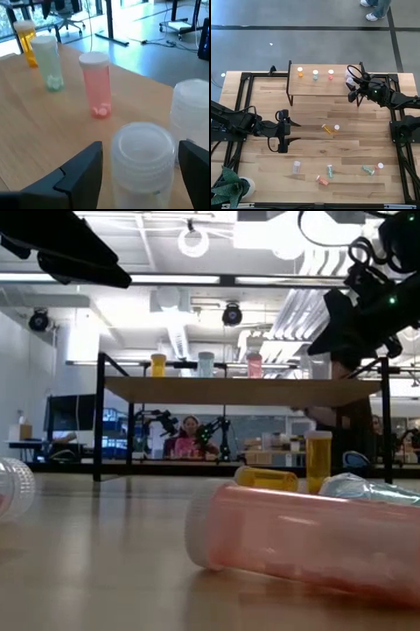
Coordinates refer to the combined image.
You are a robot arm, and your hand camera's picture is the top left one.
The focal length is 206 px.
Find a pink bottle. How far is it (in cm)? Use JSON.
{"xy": [95, 85], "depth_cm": 18.5}
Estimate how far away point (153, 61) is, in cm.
269.3
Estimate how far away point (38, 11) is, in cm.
331.9
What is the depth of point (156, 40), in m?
3.254
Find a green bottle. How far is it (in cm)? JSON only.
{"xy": [47, 63], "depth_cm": 22.6}
